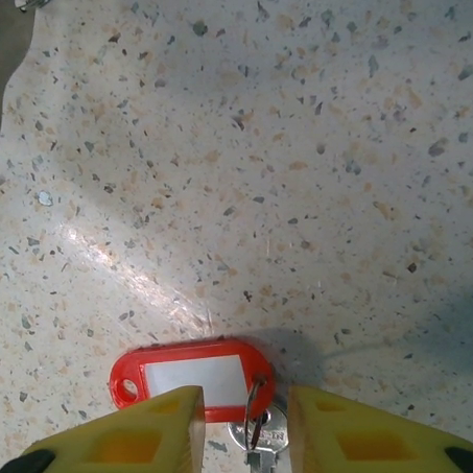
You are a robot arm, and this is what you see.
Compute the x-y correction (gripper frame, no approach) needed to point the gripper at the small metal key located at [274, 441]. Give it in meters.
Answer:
right: 0.008 meters, then down: 0.022 meters
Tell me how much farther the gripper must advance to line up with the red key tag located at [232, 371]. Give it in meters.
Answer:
0.014 meters
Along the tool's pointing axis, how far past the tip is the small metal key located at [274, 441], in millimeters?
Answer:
8 millimeters
